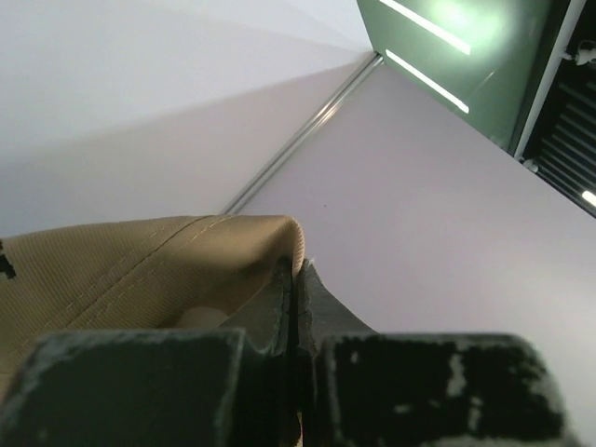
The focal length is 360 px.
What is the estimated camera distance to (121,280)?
147 millimetres

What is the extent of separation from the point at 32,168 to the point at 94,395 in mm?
730

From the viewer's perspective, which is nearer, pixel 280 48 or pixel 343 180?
pixel 280 48

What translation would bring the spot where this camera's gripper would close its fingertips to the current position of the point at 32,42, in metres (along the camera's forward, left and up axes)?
(0.336, 0.361, 0.265)

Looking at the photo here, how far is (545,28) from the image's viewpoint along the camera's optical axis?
5.317 feet

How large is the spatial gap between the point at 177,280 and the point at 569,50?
2305 mm

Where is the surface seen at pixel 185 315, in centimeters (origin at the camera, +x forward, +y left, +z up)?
(15.9, 5.1, -4.0)

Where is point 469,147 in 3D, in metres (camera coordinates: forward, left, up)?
(0.822, -0.385, 0.175)

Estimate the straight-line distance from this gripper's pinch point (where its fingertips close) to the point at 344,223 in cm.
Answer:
76.9

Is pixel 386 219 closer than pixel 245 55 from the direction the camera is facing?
No

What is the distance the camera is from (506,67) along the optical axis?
5.579ft

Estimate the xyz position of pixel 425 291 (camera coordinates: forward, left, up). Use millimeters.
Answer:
(801, -275, -148)

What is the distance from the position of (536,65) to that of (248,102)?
5.805 feet

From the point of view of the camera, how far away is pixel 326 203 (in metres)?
0.94

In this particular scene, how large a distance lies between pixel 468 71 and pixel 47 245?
2.09 metres

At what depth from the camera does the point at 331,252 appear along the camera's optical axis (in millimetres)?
908

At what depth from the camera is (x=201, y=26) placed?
61.3cm

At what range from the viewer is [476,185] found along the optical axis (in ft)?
2.63

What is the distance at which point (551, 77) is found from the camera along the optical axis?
1.95m

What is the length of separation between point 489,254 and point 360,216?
0.30m

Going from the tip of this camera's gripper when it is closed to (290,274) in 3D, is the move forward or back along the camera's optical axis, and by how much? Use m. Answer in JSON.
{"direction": "back", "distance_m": 0.024}

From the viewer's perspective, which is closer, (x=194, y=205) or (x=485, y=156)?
(x=485, y=156)

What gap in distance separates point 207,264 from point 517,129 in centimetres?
283.2

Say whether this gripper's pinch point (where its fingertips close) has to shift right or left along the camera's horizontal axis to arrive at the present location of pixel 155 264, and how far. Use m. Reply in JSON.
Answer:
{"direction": "left", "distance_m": 0.057}

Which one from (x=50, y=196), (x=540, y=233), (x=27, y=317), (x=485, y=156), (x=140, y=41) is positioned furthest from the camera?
(x=485, y=156)

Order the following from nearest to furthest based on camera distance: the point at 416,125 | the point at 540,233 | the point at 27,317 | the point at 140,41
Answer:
1. the point at 27,317
2. the point at 140,41
3. the point at 540,233
4. the point at 416,125

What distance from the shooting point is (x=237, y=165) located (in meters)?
0.93
